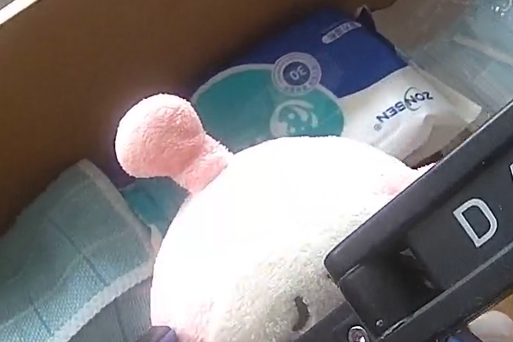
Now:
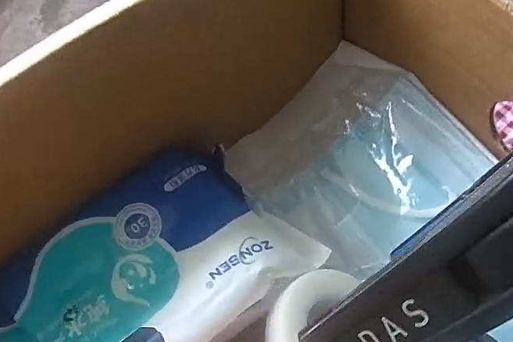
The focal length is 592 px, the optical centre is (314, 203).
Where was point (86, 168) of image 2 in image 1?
[237, 17]
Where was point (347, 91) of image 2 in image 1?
out of view
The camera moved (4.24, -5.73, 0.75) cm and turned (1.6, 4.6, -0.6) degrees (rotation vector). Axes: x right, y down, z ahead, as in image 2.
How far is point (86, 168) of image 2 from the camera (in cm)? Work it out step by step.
In image 1: (237, 17)
Lens distortion: too large to triangulate
Depth by eye ~ 22.9 cm
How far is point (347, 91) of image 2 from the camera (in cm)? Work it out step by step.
In image 1: out of view, so can't triangulate
Depth by eye ~ 27.8 cm
